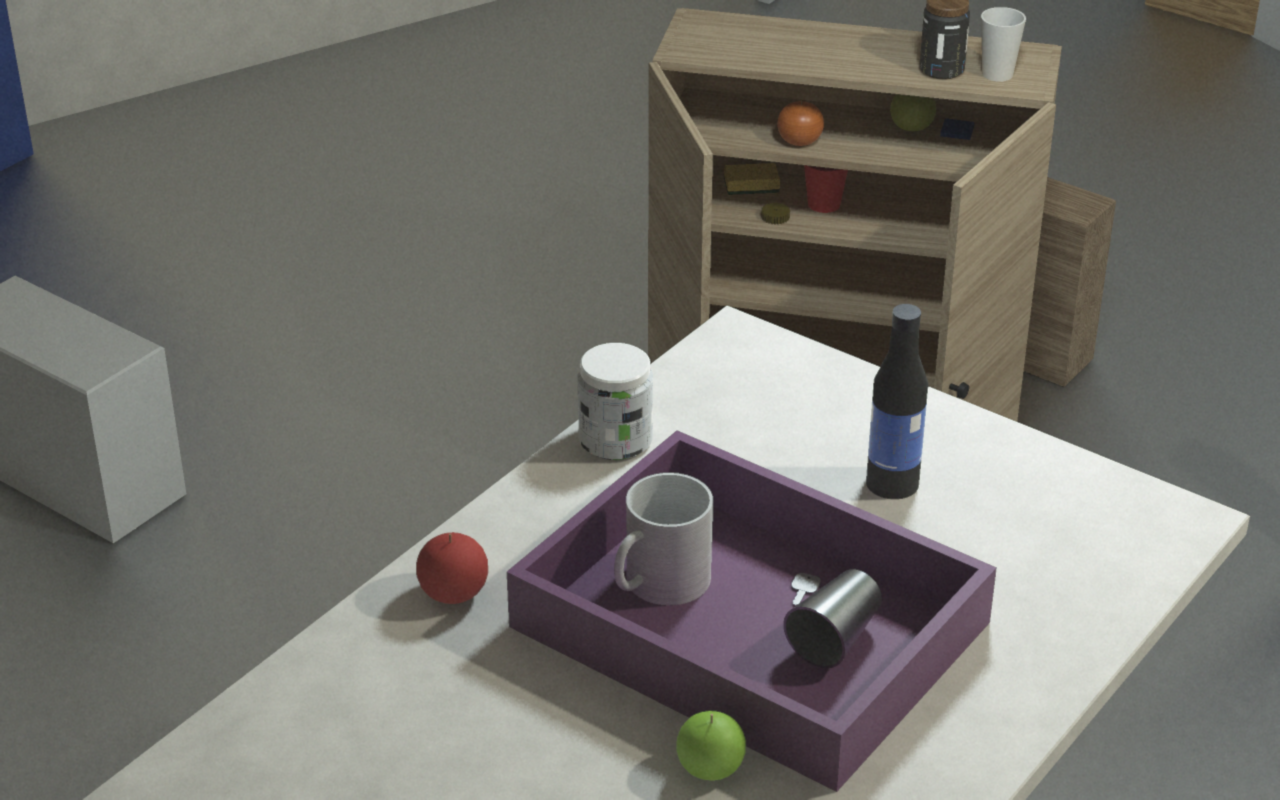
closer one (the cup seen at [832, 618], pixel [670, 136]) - The cup seen at [832, 618]
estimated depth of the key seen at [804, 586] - 2.35 m
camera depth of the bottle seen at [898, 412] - 2.41 m
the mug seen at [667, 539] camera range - 2.27 m
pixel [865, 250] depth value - 3.99 m
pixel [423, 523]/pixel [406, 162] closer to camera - Pixel [423, 523]
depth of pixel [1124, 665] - 2.26 m
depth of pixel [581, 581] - 2.36 m
